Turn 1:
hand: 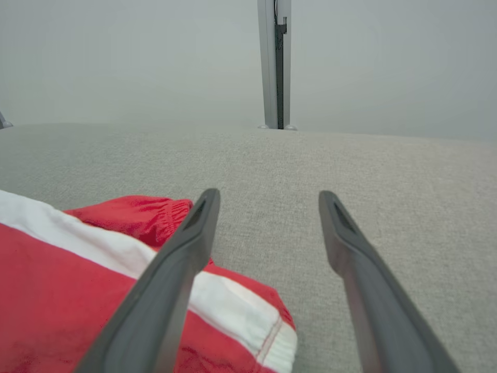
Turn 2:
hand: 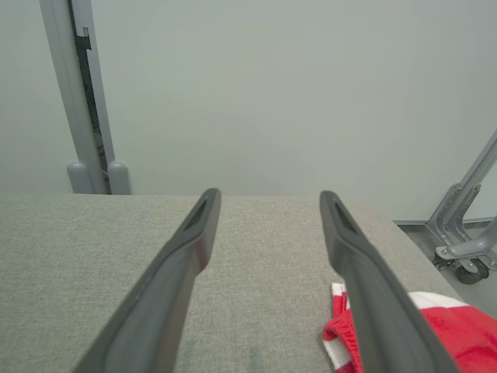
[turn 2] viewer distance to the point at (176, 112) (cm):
47.2
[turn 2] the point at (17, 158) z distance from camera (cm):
49.8
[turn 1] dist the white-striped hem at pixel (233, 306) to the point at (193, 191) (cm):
17.0
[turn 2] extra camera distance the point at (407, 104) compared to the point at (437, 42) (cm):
6.7
